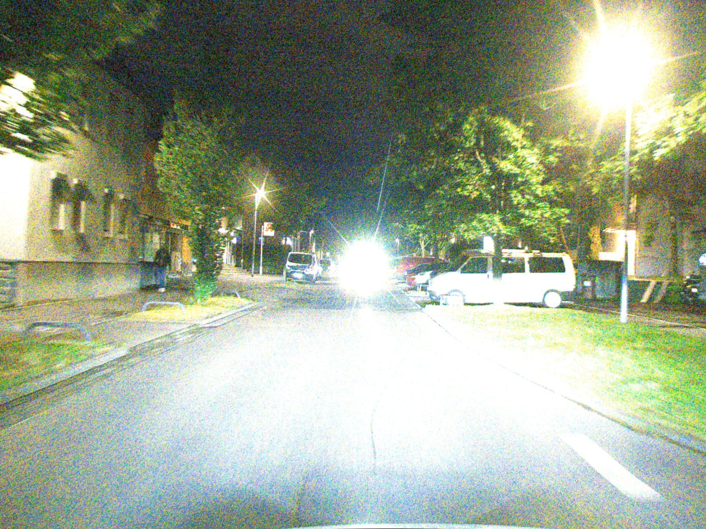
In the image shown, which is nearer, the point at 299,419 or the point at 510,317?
the point at 299,419

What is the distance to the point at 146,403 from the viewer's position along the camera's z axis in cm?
766

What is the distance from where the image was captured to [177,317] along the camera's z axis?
17.0 meters

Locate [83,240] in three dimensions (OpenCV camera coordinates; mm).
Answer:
(-8170, -712, 22039)

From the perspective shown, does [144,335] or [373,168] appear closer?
[144,335]

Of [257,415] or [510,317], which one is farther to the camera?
[510,317]

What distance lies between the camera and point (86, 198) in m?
22.2

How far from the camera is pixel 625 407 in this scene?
23.9ft

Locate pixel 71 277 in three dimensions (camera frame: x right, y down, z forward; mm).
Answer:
(-8147, 347, 21089)

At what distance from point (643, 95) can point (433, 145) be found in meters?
6.70

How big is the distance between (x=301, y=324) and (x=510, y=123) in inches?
316

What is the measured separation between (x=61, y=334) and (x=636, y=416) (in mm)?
10517

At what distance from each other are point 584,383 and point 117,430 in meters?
5.40

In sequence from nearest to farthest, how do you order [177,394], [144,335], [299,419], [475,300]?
[299,419]
[177,394]
[144,335]
[475,300]

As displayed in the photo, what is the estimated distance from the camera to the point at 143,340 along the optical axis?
521 inches

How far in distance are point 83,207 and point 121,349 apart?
1177cm

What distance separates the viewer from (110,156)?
79.1 feet

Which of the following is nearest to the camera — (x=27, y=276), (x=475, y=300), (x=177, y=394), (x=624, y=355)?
(x=177, y=394)

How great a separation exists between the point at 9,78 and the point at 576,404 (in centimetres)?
766

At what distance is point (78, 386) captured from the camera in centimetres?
890

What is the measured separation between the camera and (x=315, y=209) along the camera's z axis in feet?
137

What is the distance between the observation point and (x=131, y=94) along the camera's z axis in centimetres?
2591

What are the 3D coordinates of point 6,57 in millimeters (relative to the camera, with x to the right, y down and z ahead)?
(-4020, -2291, 8486)
